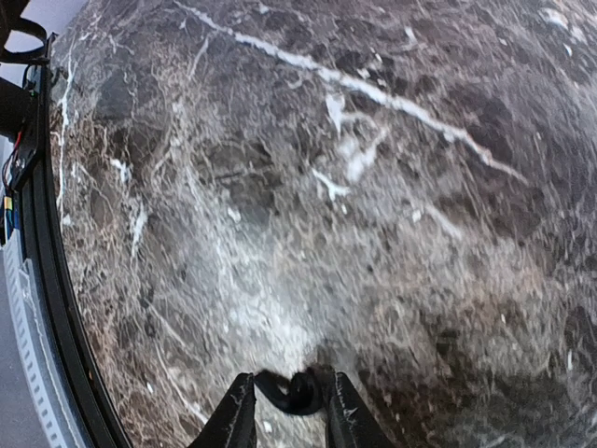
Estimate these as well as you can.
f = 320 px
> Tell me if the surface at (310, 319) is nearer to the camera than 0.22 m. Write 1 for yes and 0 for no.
1
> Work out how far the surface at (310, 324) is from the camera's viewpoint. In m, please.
0.121 m.
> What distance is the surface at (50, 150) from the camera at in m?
0.244 m, roughly.
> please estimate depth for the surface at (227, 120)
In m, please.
That's 0.158 m.
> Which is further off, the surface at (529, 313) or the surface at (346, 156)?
That's the surface at (346, 156).
